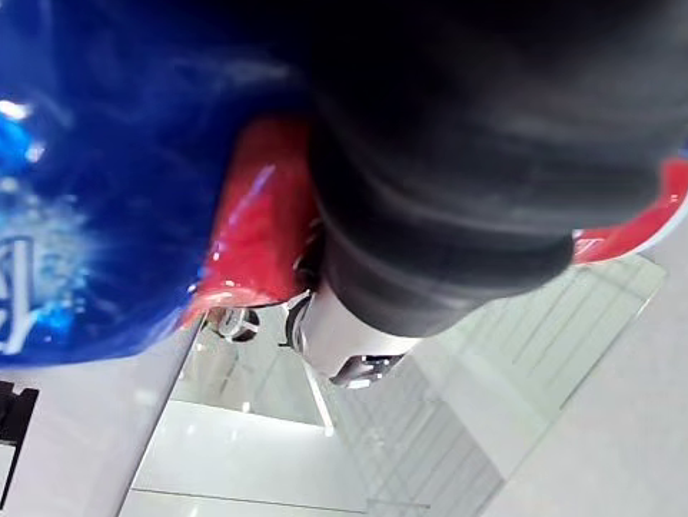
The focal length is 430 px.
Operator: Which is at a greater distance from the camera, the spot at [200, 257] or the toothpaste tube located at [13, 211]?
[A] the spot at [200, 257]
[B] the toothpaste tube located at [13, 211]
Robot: [A]
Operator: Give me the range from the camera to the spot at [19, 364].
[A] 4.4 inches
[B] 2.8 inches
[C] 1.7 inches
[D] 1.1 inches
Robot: [A]
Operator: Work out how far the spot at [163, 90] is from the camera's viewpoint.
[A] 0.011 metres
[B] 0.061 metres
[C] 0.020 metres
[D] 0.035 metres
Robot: [B]
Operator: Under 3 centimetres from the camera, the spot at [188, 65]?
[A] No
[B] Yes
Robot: [A]
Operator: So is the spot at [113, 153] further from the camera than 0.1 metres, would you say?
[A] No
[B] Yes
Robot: [A]
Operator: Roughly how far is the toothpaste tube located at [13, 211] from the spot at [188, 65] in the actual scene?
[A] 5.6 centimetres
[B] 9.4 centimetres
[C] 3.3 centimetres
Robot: [C]
